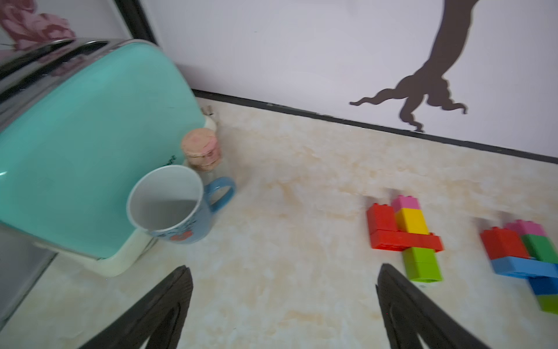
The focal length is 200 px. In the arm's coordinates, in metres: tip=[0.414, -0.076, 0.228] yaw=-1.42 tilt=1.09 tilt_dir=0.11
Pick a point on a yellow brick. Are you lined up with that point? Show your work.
Yellow brick: at (409, 218)
Where the gripper would land if lowered vertically: (267, 303)
Offset right in the image ≈ 0.222 m
Offset up in the image ≈ 0.106 m
Image right, in the arm's axes = (cos(yaw), sin(yaw)) = (cos(-1.42), sin(-1.42)) = (0.150, -0.989)
Image up, in the arm's axes = (-sin(yaw), cos(yaw)) = (0.989, 0.150)
Move = offset right × image right + offset up × image up = 0.222 × (0.150, -0.989) + 0.106 × (0.989, 0.150) = (0.138, -0.204) m
Goal = tip + move = (0.414, -0.076) + (0.138, -0.204) = (0.552, -0.280) m
Distance to move = √(0.138² + (-0.204)²) = 0.246 m
Lined up (within 0.02 m)? 0.246 ≥ 0.02, so no
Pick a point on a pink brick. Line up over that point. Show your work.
Pink brick: at (404, 201)
Where the gripper would land if lowered vertically: (267, 303)
Offset right in the image ≈ 0.222 m
Offset up in the image ≈ 0.133 m
Image right, in the arm's axes = (cos(yaw), sin(yaw)) = (cos(-1.42), sin(-1.42)) = (0.150, -0.989)
Image up, in the arm's axes = (-sin(yaw), cos(yaw)) = (0.989, 0.150)
Move = offset right × image right + offset up × image up = 0.222 × (0.150, -0.989) + 0.133 × (0.989, 0.150) = (0.165, -0.200) m
Goal = tip + move = (0.414, -0.076) + (0.165, -0.200) = (0.579, -0.276) m
Distance to move = √(0.165² + (-0.200)²) = 0.259 m
Lined up to begin with (within 0.02 m)? 0.259 ≥ 0.02, so no
